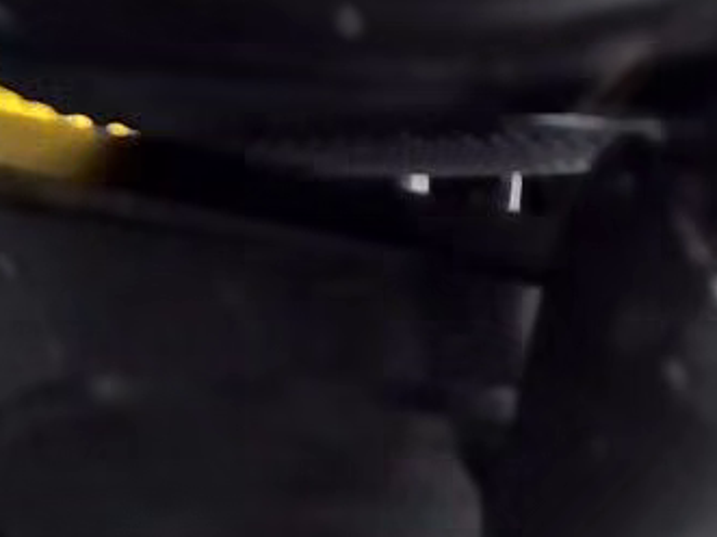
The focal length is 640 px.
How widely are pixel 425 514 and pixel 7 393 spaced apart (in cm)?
6.1

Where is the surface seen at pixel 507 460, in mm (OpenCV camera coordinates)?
(17, 22, 72)

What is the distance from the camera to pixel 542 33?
0.049m

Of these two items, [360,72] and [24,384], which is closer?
[360,72]

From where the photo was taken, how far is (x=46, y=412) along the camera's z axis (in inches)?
3.68

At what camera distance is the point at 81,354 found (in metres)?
0.090

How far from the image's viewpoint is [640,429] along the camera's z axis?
0.168 ft

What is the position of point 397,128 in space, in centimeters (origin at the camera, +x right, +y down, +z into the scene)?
(0.4, -1.2, 5.8)

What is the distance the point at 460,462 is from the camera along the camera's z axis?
88mm

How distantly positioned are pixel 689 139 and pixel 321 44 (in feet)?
0.099

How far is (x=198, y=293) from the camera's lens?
0.086m

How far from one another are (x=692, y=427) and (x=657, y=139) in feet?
0.079

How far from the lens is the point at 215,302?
8.6 cm

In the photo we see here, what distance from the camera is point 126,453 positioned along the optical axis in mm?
94

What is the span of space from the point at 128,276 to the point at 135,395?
0.018 m

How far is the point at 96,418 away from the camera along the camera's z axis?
93 millimetres

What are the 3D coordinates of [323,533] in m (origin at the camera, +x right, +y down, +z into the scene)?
(-0.005, 0.039, 0.094)

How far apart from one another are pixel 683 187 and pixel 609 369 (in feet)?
0.053

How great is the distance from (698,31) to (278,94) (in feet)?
0.108
